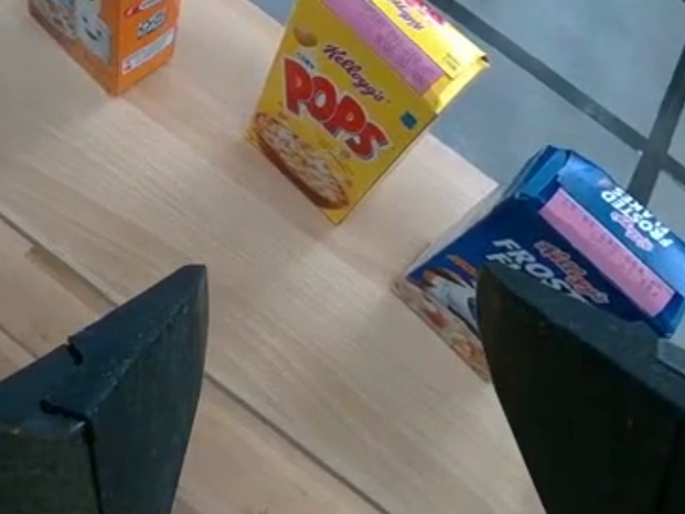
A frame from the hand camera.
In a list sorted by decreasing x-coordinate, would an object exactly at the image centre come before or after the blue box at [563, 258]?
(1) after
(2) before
(1)
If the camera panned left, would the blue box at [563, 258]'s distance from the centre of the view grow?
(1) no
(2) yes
(2)
